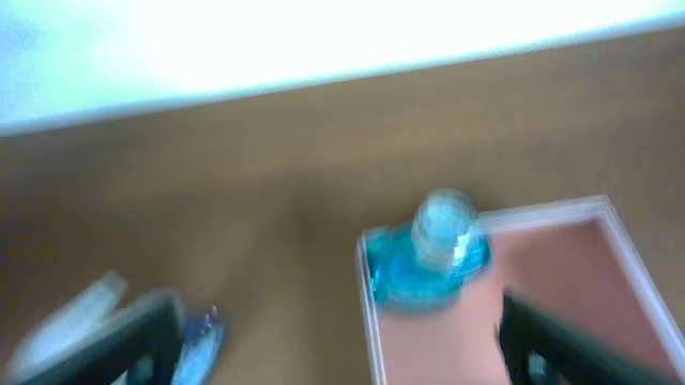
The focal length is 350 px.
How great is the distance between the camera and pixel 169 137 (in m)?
0.47

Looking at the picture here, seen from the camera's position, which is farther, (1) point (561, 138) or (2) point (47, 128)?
(2) point (47, 128)

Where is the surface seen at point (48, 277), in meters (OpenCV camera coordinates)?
(-0.332, 0.095, 0.387)

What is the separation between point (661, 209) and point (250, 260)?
43.4cm

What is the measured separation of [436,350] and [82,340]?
0.27 m

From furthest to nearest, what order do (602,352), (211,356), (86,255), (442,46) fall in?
(442,46), (86,255), (211,356), (602,352)

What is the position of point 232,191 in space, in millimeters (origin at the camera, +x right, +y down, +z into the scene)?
(-132, -2, 416)

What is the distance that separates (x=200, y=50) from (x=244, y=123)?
0.10 m

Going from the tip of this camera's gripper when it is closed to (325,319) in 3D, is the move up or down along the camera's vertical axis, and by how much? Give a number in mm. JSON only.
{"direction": "down", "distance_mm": 89}

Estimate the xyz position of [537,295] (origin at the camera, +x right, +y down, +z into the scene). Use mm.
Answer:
(184, 97, 325)

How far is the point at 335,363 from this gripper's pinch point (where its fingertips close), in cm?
25.6

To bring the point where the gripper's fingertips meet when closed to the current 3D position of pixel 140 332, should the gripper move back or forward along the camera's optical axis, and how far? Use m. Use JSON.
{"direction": "back", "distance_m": 0.018}

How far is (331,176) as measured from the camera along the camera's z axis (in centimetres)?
41.3

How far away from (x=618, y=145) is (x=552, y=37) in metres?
0.19

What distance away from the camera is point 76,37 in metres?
0.40

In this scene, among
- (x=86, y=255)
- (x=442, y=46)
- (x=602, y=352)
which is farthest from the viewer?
(x=442, y=46)

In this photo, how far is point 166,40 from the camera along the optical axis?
414mm

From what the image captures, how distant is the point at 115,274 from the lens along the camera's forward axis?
0.38 m

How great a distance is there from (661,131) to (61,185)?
739 mm

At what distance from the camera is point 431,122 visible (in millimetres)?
436

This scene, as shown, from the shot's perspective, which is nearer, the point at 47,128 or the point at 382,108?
the point at 382,108

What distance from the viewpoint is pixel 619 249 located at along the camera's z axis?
0.26m

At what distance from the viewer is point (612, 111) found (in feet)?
1.37

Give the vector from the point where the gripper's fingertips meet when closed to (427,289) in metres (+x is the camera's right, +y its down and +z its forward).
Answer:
(0.059, 0.033, 0.144)

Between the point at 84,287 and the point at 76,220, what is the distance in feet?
0.29

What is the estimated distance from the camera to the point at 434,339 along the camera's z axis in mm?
318

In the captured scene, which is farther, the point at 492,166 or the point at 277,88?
the point at 277,88
